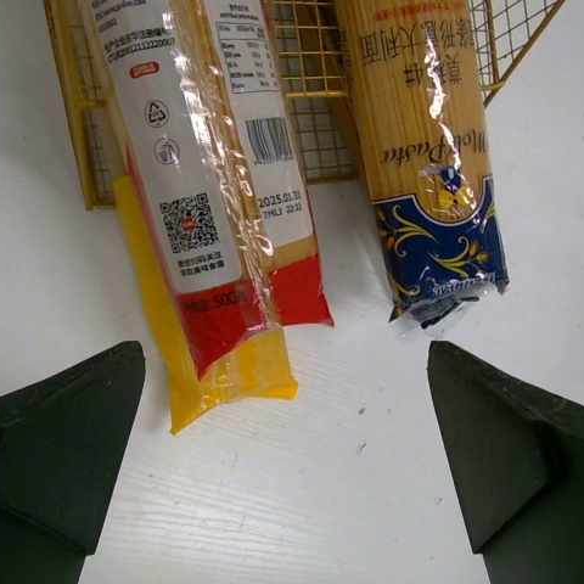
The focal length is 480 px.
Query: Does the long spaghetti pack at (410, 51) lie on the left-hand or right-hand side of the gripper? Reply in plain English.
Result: The long spaghetti pack at (410, 51) lies to the gripper's right.
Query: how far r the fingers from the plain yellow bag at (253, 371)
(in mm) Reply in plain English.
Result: The plain yellow bag at (253, 371) lies roughly 139 millimetres from the fingertips.
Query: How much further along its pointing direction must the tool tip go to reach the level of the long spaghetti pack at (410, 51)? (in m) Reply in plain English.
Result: The long spaghetti pack at (410, 51) lies ahead of the gripper tips, along the gripper axis, by 0.167 metres.
